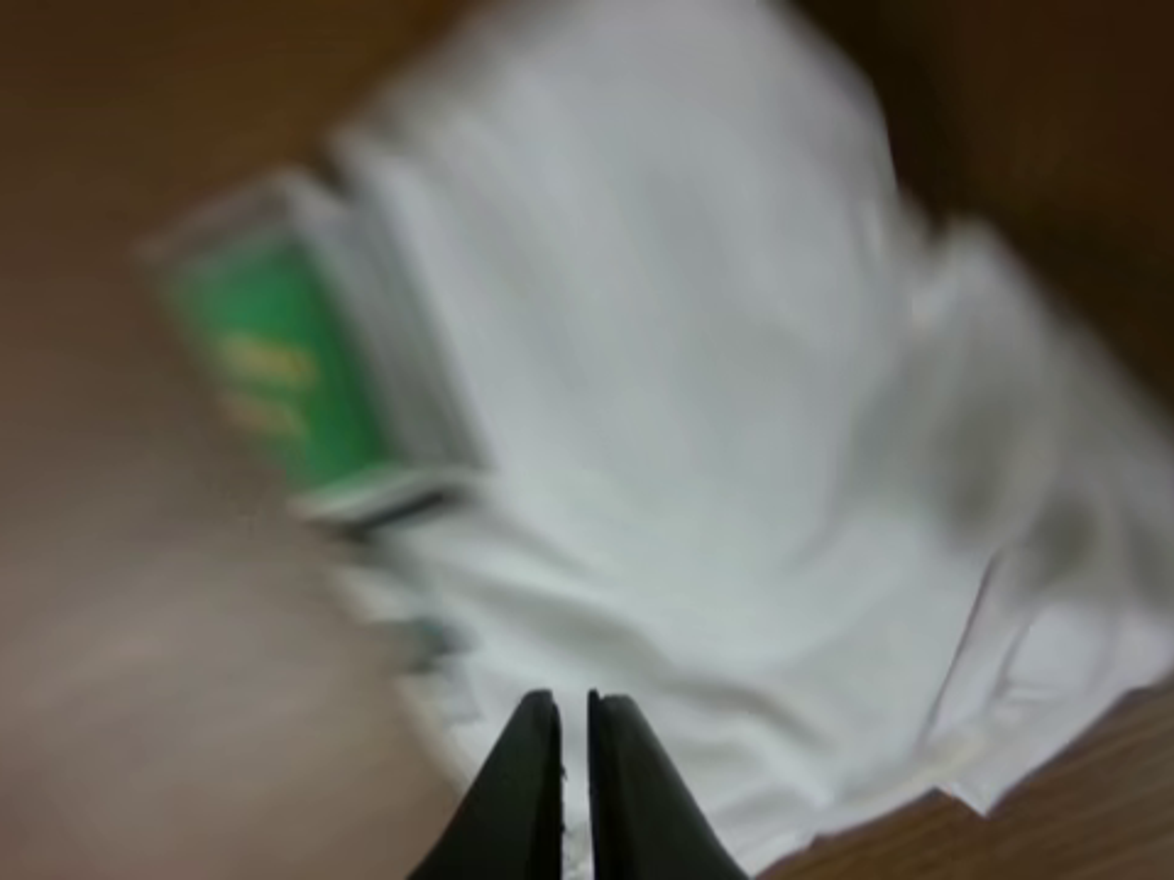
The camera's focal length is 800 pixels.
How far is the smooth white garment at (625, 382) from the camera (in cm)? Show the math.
Actual size ~ 21.1 cm
Opposite edges: (384, 106), (991, 803)
Size in the image = sqrt((991 - 384)**2 + (803 - 106)**2) = 924 px
Depth = focal length * actual size / size in the image = 800 * 21.1 / 924 = 18.3 cm
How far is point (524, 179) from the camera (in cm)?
17.2
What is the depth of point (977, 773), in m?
0.176
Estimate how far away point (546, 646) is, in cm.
18.6
